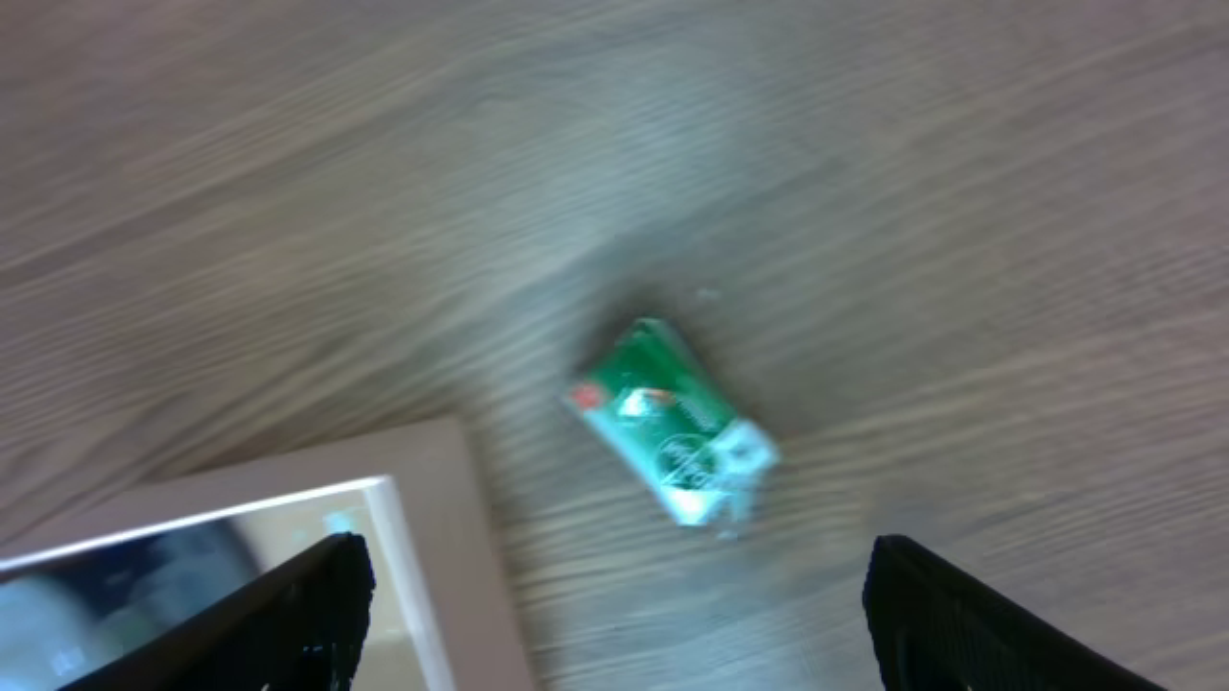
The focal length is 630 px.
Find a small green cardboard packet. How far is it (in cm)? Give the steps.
Location: (646, 400)
Edges: (636, 471), (721, 393)
Apparent size = sqrt((721 - 636)**2 + (471 - 393)**2) = 115 px
Real size ~ 5.3 cm
Distance = focal length * real size / apparent size = 630 * 5.3 / 115 = 29.0 cm
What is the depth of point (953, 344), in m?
0.30
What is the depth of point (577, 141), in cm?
29.9
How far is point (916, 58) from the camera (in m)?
0.28
